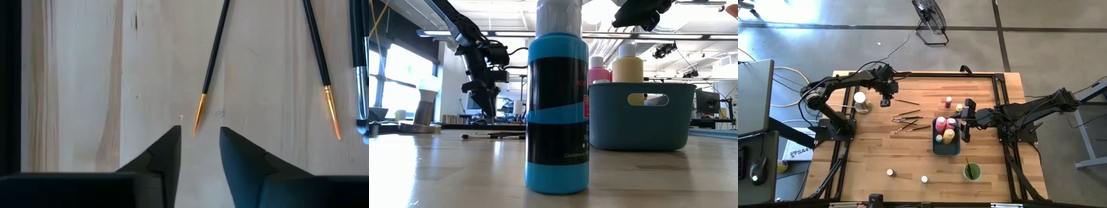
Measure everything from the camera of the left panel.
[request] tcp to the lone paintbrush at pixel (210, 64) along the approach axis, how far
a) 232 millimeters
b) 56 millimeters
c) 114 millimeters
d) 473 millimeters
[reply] b) 56 millimeters
